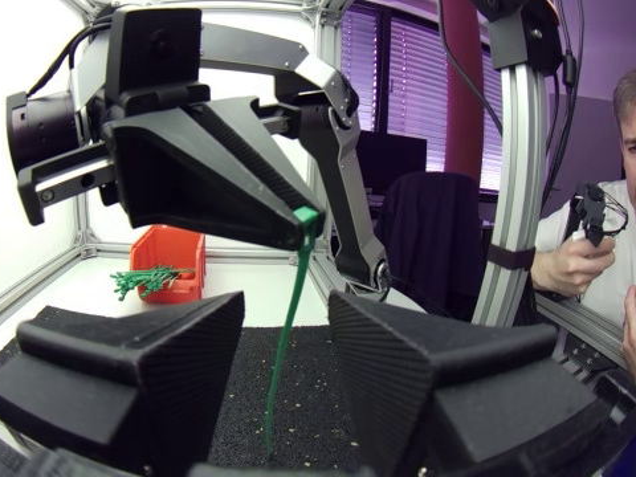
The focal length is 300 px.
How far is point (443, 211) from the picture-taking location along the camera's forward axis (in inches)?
44.56

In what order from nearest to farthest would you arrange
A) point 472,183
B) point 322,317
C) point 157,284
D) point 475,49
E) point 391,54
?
point 157,284, point 322,317, point 472,183, point 475,49, point 391,54

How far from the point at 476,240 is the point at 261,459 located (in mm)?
1235

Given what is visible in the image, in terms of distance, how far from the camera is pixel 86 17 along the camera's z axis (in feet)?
1.640

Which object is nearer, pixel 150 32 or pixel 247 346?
pixel 150 32

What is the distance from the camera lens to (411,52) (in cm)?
245.6

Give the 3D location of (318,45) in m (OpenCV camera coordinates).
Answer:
(0.015, -0.546, 0.730)

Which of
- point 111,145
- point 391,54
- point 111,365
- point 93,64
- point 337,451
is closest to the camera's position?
point 111,365

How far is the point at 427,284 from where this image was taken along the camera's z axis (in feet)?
3.918

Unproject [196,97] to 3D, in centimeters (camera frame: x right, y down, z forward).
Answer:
(-6.0, -7.1, 13.0)

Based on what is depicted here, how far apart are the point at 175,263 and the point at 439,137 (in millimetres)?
2823

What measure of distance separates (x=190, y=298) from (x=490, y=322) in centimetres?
52.6

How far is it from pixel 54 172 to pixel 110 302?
555 millimetres

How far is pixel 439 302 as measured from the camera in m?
1.190

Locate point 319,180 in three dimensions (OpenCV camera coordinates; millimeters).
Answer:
(7, -162, 839)

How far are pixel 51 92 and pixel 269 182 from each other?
839 millimetres

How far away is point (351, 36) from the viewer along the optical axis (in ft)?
7.536

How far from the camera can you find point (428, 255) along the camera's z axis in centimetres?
116.1

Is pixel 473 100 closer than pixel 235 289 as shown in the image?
No

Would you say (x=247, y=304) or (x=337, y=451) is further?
(x=247, y=304)

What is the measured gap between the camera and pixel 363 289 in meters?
0.512

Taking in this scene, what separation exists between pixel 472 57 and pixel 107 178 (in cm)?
266.3

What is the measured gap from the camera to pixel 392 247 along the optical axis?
1098 mm
